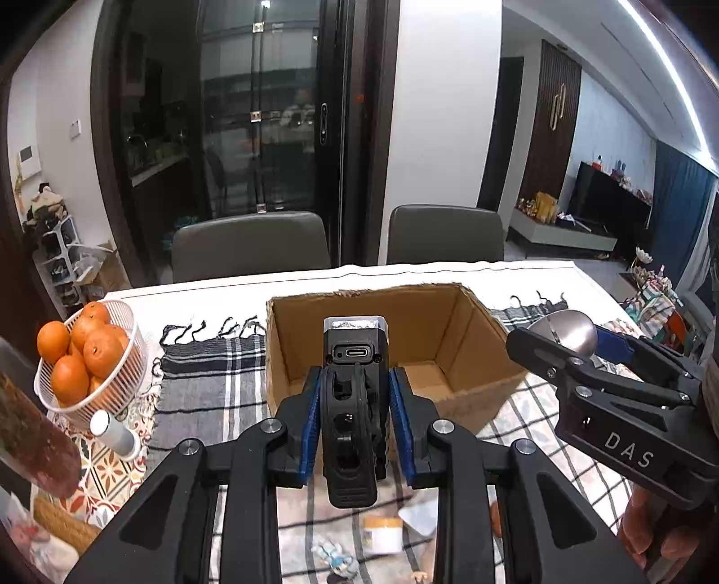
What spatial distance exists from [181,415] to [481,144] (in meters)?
1.68

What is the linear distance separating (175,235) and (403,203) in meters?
1.17

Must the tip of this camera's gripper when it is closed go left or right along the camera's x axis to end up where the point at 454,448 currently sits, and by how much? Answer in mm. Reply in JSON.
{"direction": "right", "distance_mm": 27}

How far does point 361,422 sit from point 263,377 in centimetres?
33.0

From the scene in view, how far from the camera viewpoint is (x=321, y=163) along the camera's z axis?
1.28 metres

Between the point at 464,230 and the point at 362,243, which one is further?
the point at 362,243

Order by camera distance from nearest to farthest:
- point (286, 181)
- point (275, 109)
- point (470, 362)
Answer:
point (470, 362) → point (275, 109) → point (286, 181)

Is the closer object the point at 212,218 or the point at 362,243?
the point at 212,218

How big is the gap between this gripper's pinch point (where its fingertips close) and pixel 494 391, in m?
0.15

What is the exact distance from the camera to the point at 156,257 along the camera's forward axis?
1498mm

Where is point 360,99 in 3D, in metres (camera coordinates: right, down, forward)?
(0.019, -1.049, 1.125)

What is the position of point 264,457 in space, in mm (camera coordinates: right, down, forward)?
(-25, 40, 63)

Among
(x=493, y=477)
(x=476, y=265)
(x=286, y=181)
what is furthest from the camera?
(x=286, y=181)

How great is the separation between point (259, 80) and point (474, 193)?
4.359 ft

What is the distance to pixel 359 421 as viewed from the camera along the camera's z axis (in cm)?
8.5

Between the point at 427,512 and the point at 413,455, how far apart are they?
246 mm

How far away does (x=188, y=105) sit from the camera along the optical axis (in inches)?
34.63

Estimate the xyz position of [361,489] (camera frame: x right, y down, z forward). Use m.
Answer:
(0.002, 0.066, 0.084)

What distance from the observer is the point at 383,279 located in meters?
0.59

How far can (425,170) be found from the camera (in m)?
1.29

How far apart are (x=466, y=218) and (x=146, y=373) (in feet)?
2.69

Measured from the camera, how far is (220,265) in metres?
0.57

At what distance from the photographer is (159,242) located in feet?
5.04

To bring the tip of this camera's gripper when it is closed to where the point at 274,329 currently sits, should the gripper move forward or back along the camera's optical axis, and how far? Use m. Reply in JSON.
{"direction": "forward", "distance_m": 0.146}

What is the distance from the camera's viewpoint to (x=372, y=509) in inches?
9.71

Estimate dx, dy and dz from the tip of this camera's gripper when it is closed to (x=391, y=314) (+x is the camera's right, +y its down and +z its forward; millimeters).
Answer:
(42, -24, 196)

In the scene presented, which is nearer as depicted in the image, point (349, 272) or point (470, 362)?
point (470, 362)
